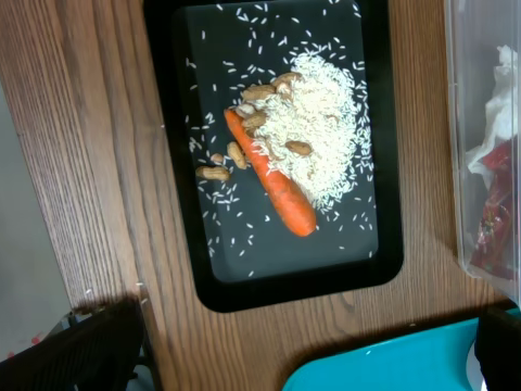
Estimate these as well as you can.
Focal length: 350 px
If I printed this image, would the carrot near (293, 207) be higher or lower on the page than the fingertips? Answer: higher
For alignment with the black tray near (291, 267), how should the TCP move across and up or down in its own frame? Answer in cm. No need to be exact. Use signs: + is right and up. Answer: [-2, -14]
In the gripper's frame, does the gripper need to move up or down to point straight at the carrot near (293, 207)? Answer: down
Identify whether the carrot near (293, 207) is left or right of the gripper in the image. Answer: left
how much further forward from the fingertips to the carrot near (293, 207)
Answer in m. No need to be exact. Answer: 0.20
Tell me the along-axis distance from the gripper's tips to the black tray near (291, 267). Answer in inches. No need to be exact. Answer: 8
